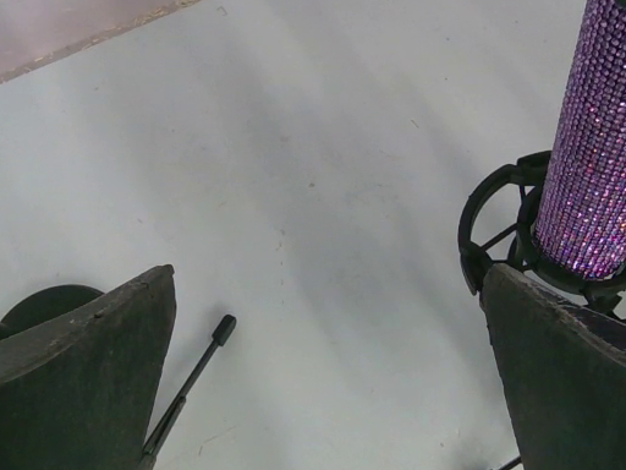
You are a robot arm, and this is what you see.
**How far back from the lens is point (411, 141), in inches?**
Approximately 17.4 in.

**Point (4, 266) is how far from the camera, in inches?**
17.3 in from the camera.

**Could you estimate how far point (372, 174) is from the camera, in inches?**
It's about 17.1 in away.

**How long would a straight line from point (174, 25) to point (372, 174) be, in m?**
About 0.262 m, straight-line.

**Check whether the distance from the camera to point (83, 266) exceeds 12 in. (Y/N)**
Y.

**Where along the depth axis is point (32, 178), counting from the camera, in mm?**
The depth is 470 mm.

